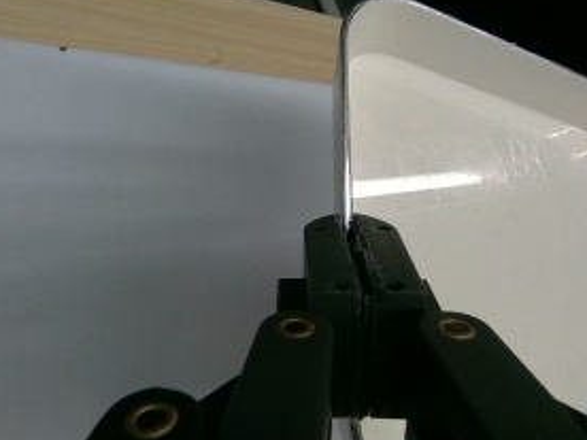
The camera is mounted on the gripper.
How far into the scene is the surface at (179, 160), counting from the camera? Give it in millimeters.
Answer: 220 millimeters
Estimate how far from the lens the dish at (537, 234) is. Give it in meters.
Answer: 0.175 meters
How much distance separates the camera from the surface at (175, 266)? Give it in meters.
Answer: 0.195 meters
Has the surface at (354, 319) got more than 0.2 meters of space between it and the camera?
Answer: no
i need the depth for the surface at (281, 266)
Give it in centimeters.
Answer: 22.2 centimeters
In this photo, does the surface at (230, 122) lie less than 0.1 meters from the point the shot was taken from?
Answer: no
